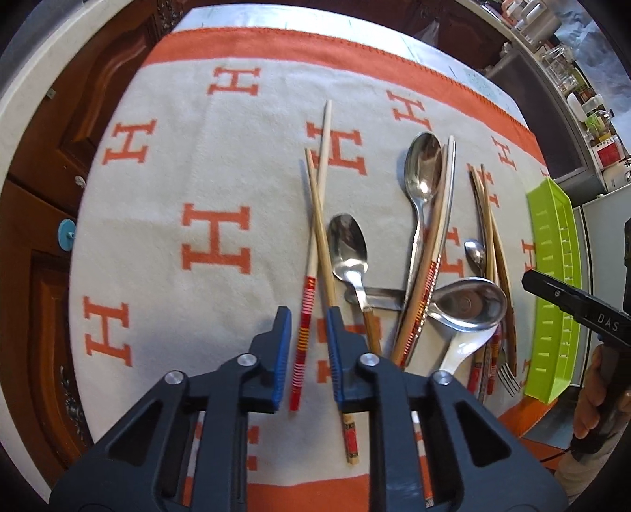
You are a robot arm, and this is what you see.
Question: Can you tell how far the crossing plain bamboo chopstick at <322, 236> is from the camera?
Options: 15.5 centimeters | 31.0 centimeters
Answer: 15.5 centimeters

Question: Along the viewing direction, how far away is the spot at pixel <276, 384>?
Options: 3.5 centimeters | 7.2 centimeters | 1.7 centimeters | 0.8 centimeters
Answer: 7.2 centimeters

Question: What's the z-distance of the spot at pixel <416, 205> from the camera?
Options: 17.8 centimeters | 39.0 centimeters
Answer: 17.8 centimeters

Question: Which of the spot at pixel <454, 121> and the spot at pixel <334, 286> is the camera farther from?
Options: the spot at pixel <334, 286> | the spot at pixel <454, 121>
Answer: the spot at pixel <454, 121>

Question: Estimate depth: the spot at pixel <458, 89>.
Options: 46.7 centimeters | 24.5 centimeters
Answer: 24.5 centimeters

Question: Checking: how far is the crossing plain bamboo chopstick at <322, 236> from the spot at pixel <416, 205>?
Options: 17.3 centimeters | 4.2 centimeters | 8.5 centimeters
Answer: 8.5 centimeters

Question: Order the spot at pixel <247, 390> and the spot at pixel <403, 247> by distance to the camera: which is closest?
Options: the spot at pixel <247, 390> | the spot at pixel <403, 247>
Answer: the spot at pixel <247, 390>

